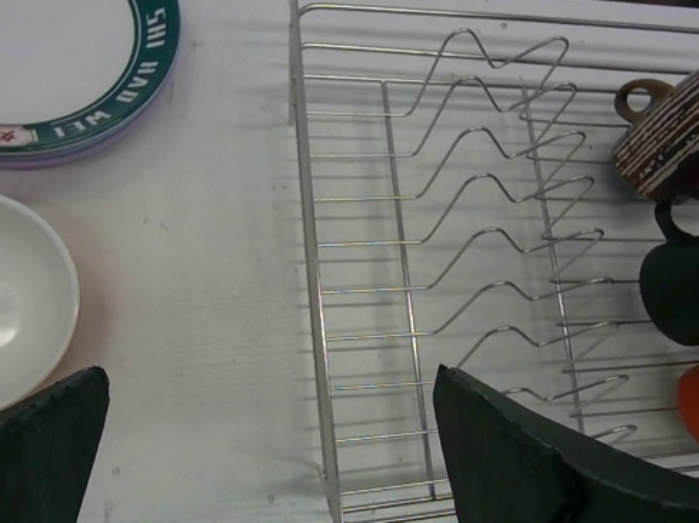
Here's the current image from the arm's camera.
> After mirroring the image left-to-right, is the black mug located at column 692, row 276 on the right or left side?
left
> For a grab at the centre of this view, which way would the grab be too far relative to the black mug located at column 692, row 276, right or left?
left
